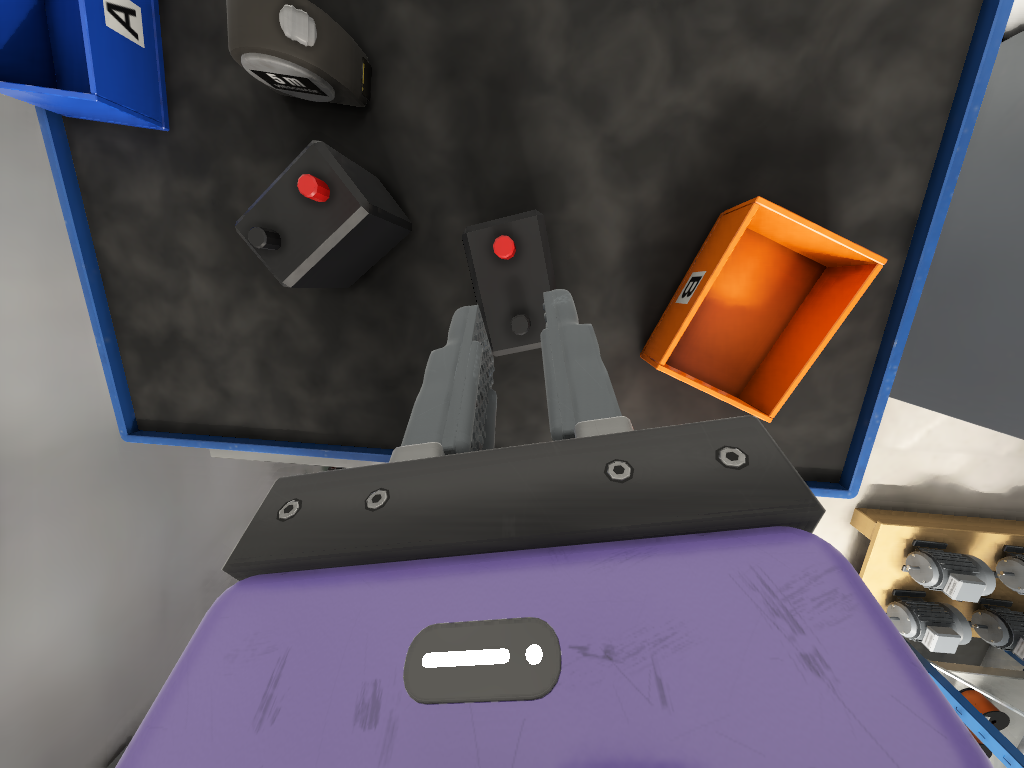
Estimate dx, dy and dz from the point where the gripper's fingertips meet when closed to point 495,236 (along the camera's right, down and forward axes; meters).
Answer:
(-0.012, -0.063, 0.061)

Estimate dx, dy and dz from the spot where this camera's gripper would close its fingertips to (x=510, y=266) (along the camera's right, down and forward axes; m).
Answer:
(-0.003, -0.047, 0.065)

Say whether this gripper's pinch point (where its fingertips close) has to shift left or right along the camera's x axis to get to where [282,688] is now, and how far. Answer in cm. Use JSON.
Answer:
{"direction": "left", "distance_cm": 3.1}

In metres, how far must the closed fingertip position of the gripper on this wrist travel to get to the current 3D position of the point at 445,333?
0.17

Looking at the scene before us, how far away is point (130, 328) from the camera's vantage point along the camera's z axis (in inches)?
13.33

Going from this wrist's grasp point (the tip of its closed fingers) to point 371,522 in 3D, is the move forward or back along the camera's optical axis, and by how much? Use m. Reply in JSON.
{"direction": "back", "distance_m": 0.089}

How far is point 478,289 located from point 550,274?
4.4cm

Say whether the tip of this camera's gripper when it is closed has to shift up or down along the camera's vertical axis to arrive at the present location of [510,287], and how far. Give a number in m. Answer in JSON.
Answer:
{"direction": "up", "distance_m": 0.035}

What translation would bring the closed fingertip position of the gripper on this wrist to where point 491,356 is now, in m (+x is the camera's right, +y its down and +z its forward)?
(-0.011, 0.012, 0.003)

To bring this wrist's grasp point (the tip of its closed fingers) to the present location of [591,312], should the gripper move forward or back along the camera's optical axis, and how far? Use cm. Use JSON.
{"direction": "forward", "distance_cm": 14.5}

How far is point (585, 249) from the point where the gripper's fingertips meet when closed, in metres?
0.17

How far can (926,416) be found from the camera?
3.971 ft

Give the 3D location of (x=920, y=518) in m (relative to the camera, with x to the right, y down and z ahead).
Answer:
(1.413, 0.465, 1.258)

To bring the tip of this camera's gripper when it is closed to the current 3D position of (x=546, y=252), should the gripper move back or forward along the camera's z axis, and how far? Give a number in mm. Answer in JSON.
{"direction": "forward", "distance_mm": 63}

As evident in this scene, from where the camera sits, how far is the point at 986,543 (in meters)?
1.19

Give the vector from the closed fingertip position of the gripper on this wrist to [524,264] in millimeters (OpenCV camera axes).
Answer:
(5, -47, 64)

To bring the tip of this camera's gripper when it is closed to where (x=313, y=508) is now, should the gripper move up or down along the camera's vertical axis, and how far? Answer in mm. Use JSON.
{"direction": "down", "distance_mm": 47}

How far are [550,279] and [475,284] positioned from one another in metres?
0.05

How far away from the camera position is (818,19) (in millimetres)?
236

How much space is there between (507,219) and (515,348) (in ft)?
0.25
